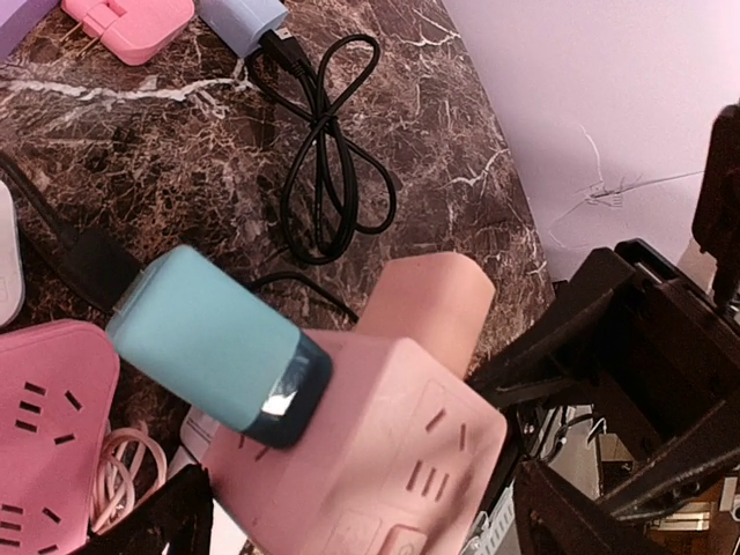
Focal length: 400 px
Depth aside, aligning with the pink square adapter at pixel (386, 474) needs a move of 0.003 m to the right and 0.017 m up.
Aiming the tool tip at the white plug at pixel (16, 295) without moving forward requires 0.123 m to the left and 0.040 m up.
For the fingertips to be even with the white plug at pixel (16, 295), the arm must advance 0.028 m.
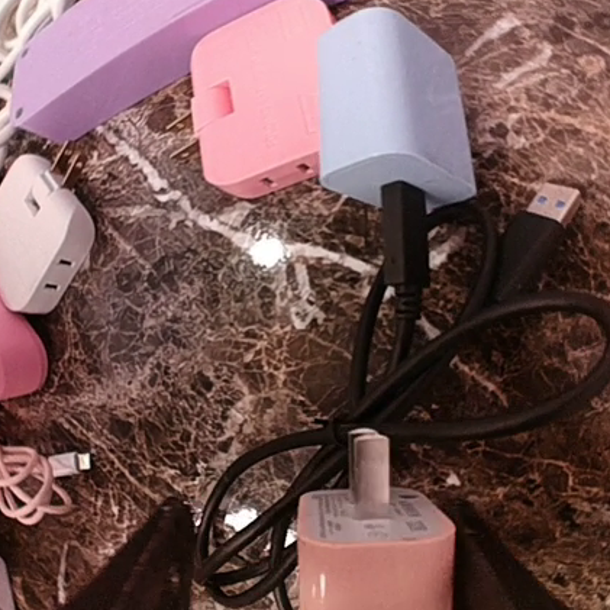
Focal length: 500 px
Depth aside, aligning with the white plug at pixel (36, 228) needs a move of 0.118 m to the left and 0.024 m up.
For the fingertips to be even with the white plug at pixel (36, 228), the arm must advance 0.113 m.
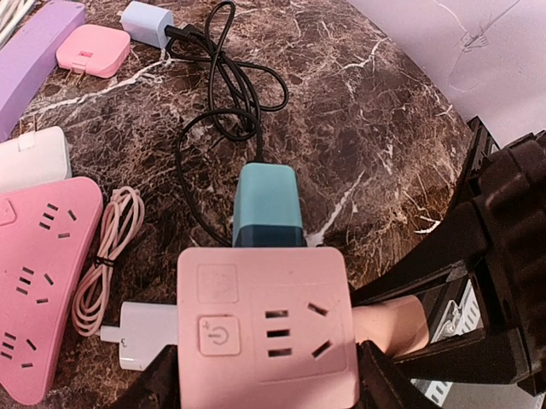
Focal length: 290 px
Depth aside, aligning with the pink adapter at pixel (48, 221) needs a move of 0.133 m to the left and 0.021 m up.
For the fingertips to be even with the teal plug at pixel (268, 212), the arm must advance 0.047 m.
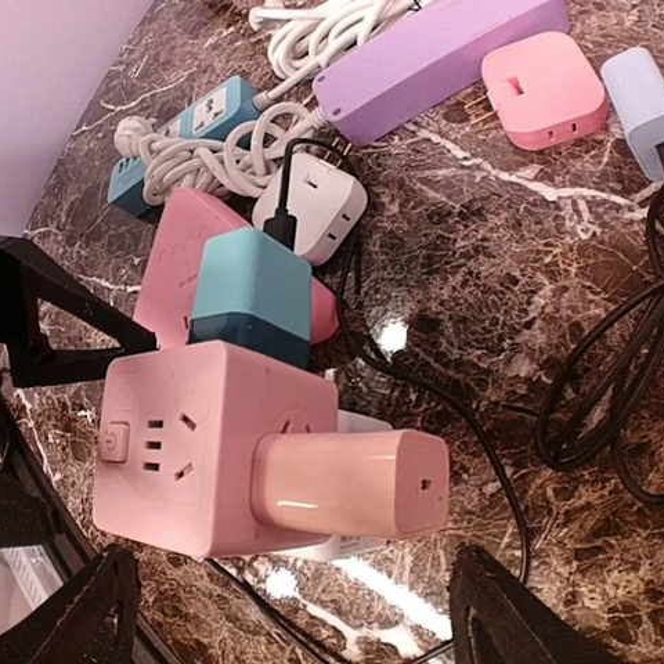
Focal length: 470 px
Depth aside, aligning with the pink power strip at pixel (194, 215) needs a move of 0.060 m to the left and 0.034 m up.
For the fingertips to be even with the pink power strip at pixel (194, 215), the arm must advance 0.210 m.
